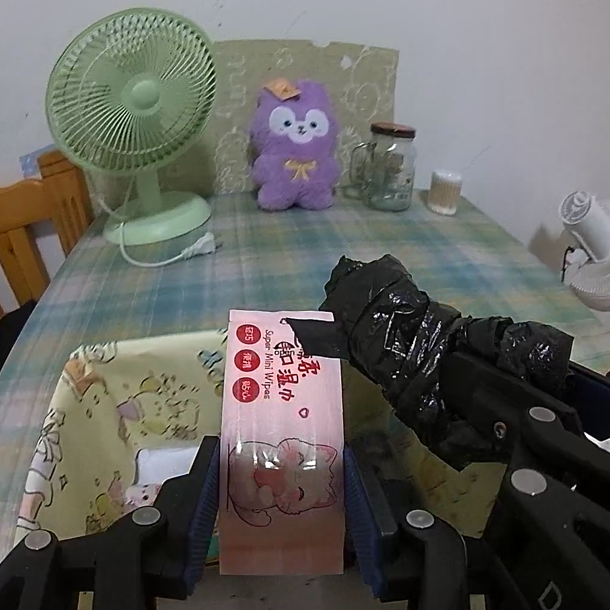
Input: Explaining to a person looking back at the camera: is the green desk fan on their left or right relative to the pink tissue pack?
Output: Right.
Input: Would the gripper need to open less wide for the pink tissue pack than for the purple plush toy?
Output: Yes.
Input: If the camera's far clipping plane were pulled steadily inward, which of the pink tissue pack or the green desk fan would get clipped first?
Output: The green desk fan.
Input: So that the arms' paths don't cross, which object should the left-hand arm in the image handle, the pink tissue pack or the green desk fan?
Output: The green desk fan.
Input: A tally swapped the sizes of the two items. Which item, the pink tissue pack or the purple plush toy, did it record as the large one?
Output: The pink tissue pack.
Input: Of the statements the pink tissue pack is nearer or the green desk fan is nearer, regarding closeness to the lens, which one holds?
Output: The pink tissue pack is nearer.
